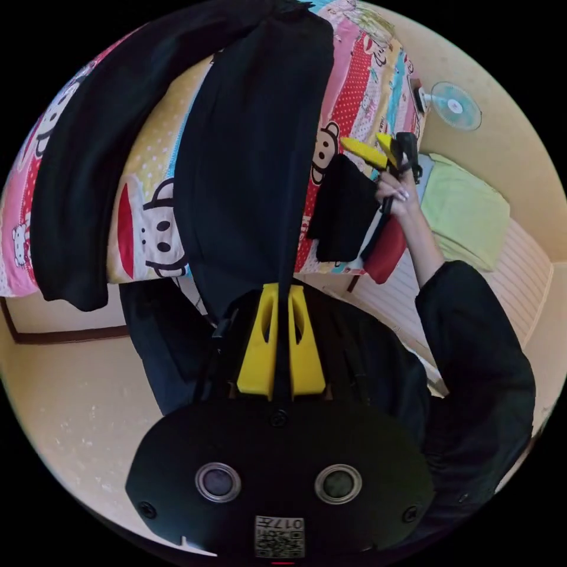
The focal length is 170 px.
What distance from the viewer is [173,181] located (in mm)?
193

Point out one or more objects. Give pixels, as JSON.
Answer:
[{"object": "fan", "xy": [455, 106]}, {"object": "black pants", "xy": [248, 177]}, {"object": "bed", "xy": [147, 195]}, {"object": "green pillow", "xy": [466, 212]}]
